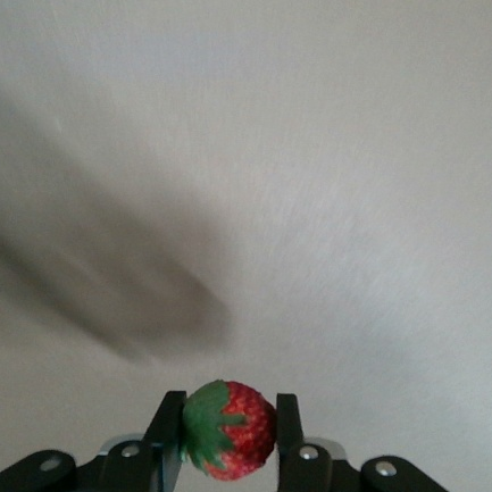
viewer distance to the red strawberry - 5.2 in
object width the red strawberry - 1.1 in
